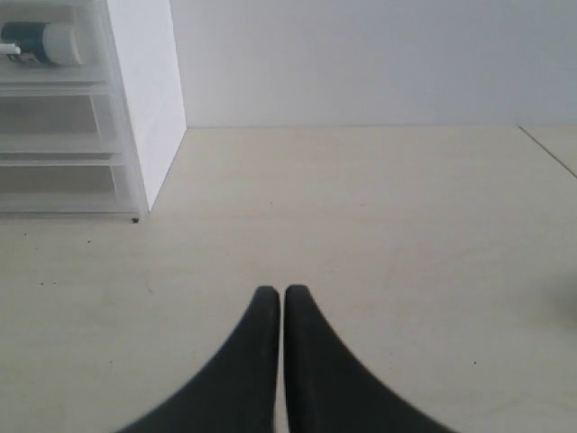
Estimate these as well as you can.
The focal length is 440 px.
### The spot at (422,358) and the spot at (545,296): which of them is farther from the lens?
the spot at (545,296)

### depth of the spot at (407,346)
(Unit: meters)
0.337 meters

### Work out how far the spot at (82,224) is from the camera's viewpoint. (Unit: meters)
0.475 meters

### Give me the range from the camera to the spot at (416,138). (Unit: meters)
0.654 meters

### Which is closer to where the photo was taken from, the spot at (112,308) or the spot at (86,138)?
the spot at (112,308)

